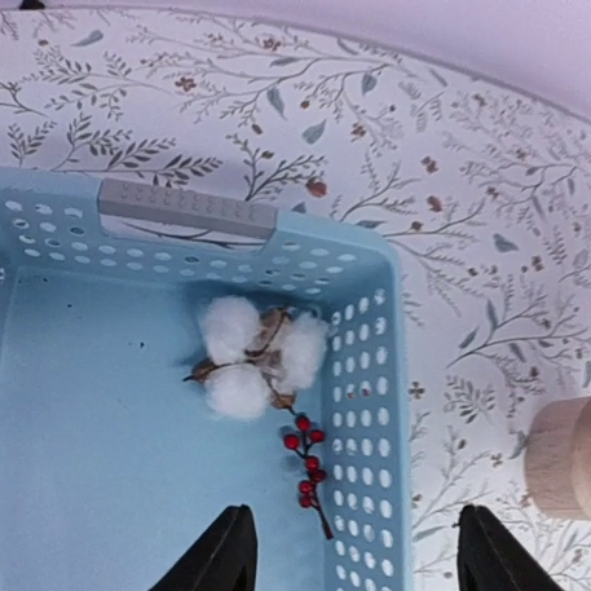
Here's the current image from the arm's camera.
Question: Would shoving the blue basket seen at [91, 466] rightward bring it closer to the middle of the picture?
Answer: yes

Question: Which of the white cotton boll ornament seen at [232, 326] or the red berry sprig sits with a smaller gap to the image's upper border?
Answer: the white cotton boll ornament

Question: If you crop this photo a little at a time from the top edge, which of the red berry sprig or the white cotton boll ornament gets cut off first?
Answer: the white cotton boll ornament

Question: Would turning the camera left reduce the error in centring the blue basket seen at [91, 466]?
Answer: yes

